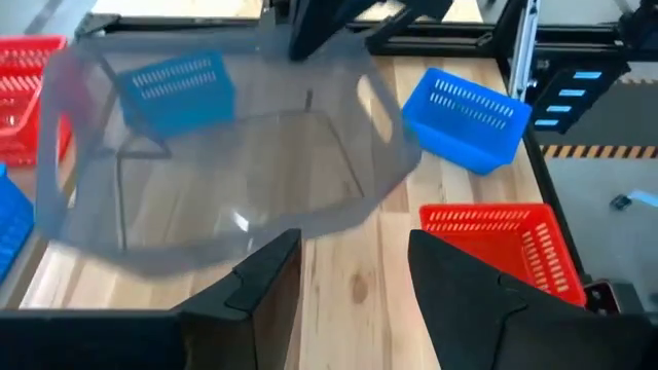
Prompt: In the real world, how wide is the blue basket seen at column 467, row 119? Roughly is fine. Spell it out.
Response: Seventeen centimetres

Prompt: Which one is closer up, the red basket seen at column 508, row 234 or the blue basket seen at column 467, row 119?
Response: The red basket

